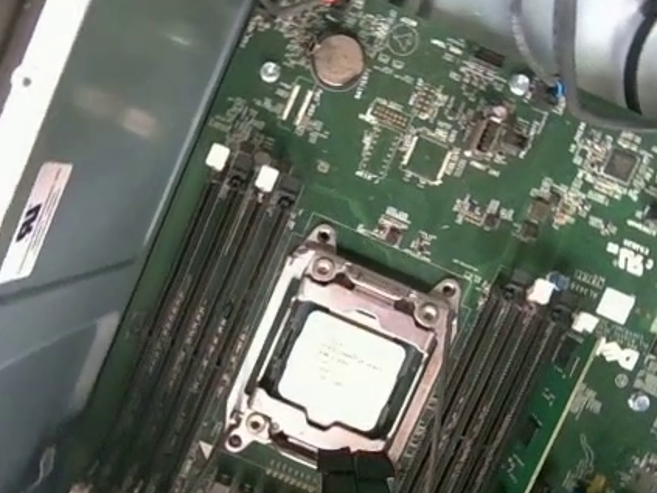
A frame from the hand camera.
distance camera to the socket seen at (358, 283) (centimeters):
25.3
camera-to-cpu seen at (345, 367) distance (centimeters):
25.3
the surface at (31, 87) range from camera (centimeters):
10.5
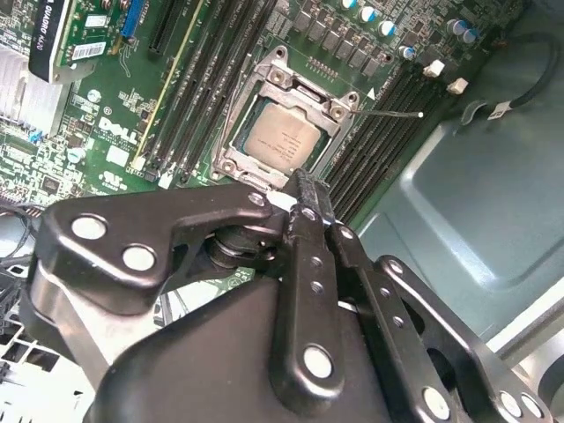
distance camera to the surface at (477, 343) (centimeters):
9.6
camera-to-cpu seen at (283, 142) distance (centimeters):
24.2
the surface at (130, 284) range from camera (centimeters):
6.3
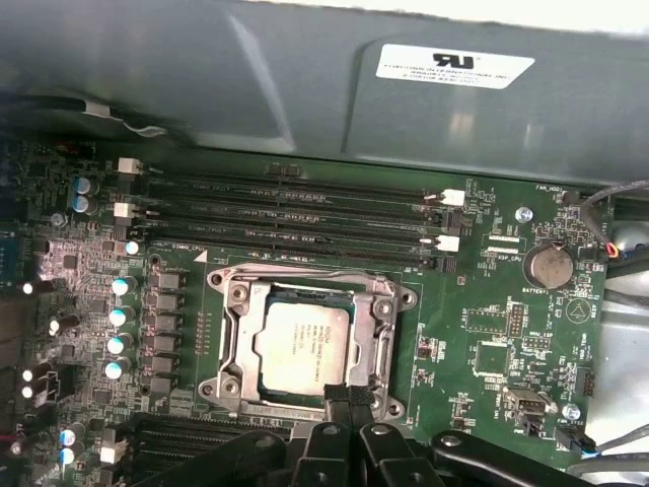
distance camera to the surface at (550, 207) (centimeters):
19.8
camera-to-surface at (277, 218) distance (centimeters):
19.9
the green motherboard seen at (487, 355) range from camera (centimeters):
20.1
